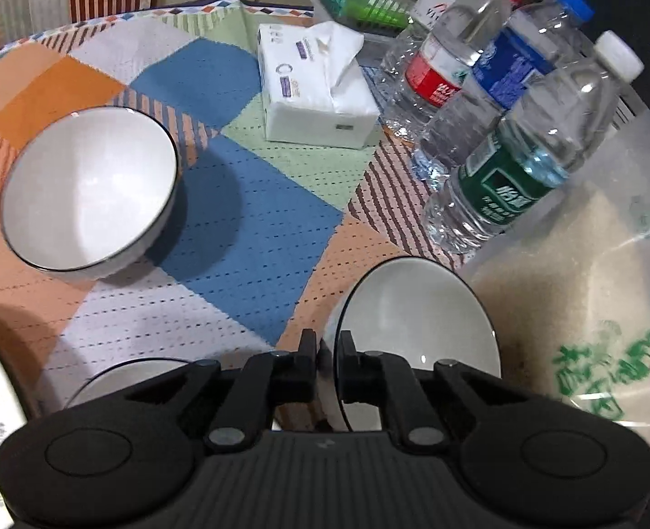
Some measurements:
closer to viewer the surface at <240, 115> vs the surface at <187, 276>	the surface at <187, 276>
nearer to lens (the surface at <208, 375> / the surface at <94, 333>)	the surface at <208, 375>
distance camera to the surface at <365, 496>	46 millimetres
